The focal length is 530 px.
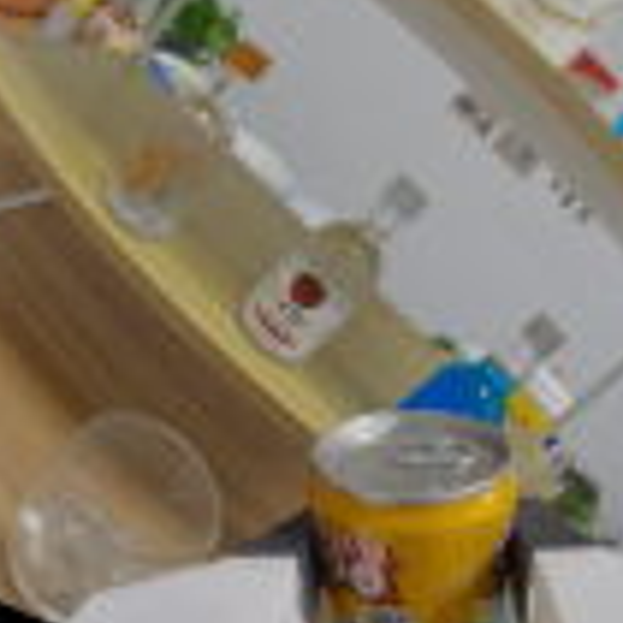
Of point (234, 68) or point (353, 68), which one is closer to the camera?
point (234, 68)

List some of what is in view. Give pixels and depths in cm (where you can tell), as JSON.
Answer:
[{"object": "long wooden shelf", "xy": [477, 38], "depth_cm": 15.8}, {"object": "clear vodka bottle", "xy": [317, 287]}, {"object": "yellow drink can", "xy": [412, 560], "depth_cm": 9.2}, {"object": "empty clear glass", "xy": [115, 513]}]

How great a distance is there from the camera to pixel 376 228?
215mm

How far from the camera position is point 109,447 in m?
0.200

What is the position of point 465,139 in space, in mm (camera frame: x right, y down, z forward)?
(576, -653, 1831)

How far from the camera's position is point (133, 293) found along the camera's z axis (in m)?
0.453

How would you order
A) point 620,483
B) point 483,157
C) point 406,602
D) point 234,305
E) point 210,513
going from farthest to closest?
point 620,483
point 483,157
point 234,305
point 210,513
point 406,602

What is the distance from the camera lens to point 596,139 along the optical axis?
0.497 feet

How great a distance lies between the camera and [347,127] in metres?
1.933

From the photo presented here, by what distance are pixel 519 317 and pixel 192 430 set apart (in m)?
1.875

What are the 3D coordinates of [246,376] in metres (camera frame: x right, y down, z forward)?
(-0.028, 0.028, 0.221)

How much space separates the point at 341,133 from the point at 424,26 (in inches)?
70.33

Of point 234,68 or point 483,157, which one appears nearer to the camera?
point 234,68

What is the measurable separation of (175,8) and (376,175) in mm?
1673

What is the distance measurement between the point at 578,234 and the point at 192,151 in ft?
6.493

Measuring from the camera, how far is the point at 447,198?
1.926 m

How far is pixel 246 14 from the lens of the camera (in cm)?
187.2

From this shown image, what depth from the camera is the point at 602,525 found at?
0.218 m
